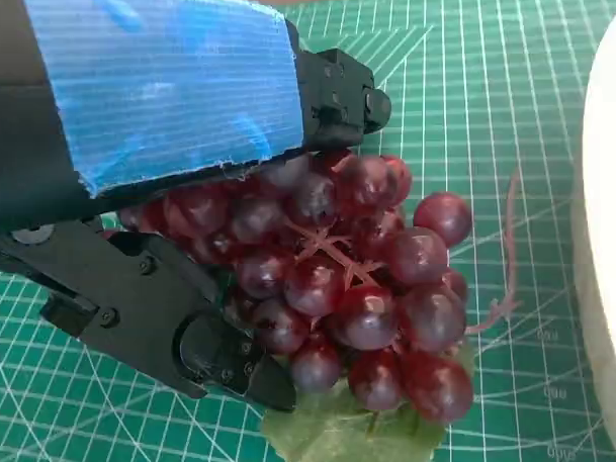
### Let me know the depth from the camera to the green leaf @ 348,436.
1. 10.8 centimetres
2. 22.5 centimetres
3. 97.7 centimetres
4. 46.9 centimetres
1.

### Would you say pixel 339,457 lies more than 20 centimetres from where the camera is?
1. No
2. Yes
1.

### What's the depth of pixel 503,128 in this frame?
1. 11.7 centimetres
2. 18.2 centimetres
2.

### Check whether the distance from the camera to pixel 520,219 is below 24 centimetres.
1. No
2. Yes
2.

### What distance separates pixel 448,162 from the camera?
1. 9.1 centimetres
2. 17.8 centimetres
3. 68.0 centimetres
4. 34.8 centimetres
2.

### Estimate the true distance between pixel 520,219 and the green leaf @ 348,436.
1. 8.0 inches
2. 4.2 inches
2.

